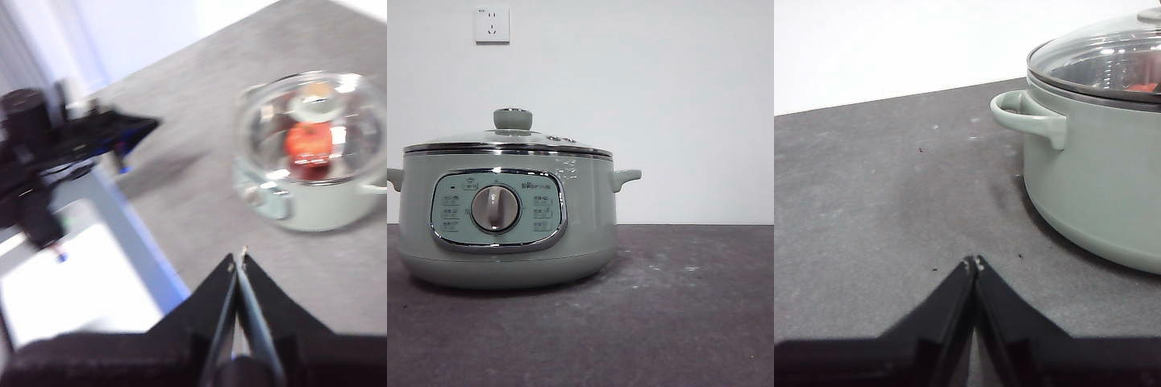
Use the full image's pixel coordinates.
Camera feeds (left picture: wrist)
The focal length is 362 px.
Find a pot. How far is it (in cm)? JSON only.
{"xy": [319, 188], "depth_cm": 48.3}
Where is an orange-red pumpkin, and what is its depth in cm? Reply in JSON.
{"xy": [308, 144], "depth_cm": 56.2}
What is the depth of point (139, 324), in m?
0.527
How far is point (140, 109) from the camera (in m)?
0.836
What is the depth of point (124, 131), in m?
0.573
